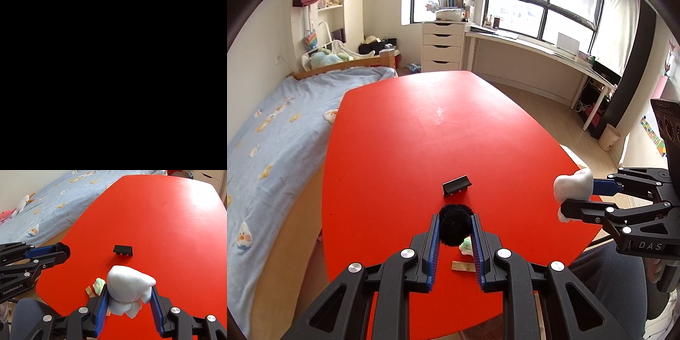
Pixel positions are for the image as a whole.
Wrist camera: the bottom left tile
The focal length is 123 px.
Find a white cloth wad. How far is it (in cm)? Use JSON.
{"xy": [129, 287], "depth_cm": 9.3}
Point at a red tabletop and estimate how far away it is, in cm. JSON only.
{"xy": [178, 217], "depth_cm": 33.1}
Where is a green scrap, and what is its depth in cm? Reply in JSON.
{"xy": [99, 285], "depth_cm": 23.3}
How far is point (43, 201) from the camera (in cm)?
87.8
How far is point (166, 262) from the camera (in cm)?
25.7
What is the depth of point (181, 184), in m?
0.460
